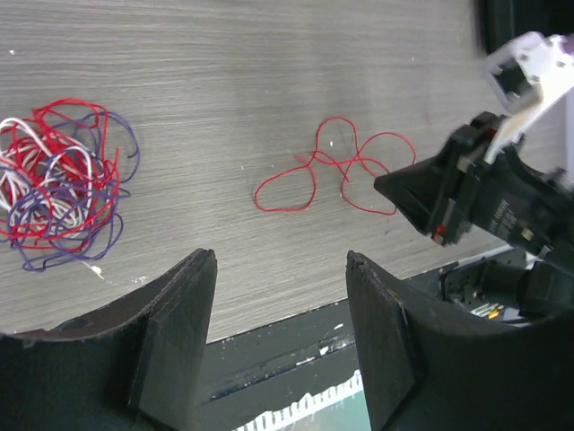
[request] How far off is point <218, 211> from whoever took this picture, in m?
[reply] ~0.359m
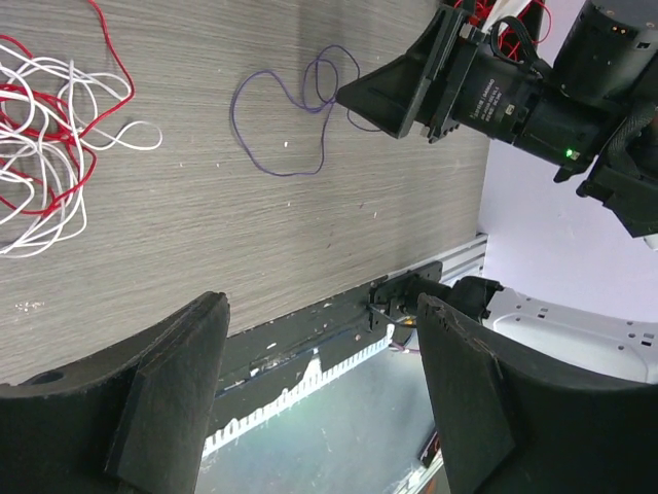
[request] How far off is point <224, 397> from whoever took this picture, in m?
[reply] ~0.420m
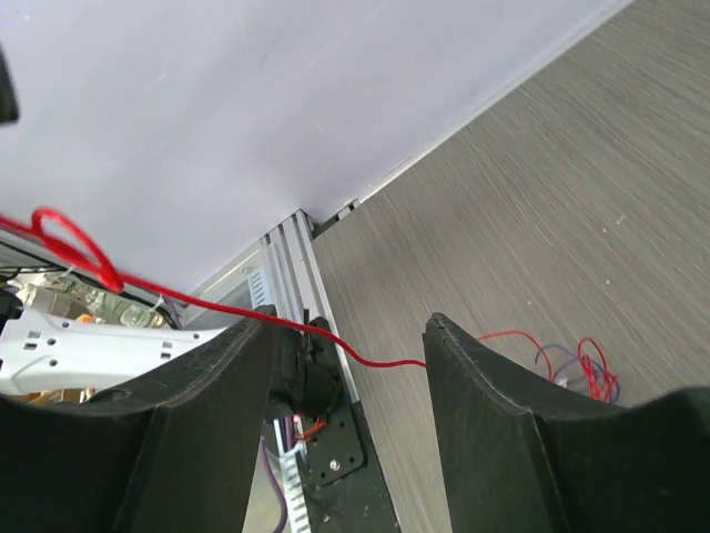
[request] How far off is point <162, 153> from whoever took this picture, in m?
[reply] ~0.575m
